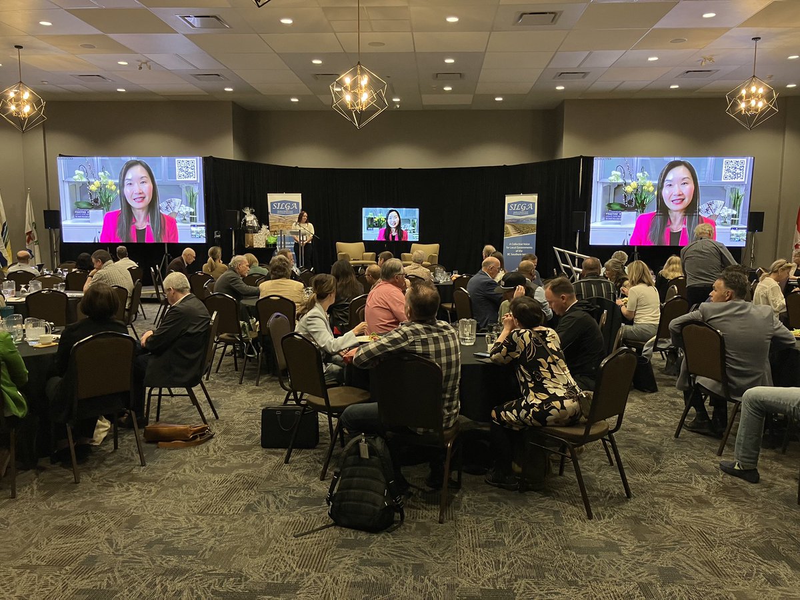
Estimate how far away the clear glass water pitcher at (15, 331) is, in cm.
451.6
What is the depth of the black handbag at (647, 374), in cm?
604.7
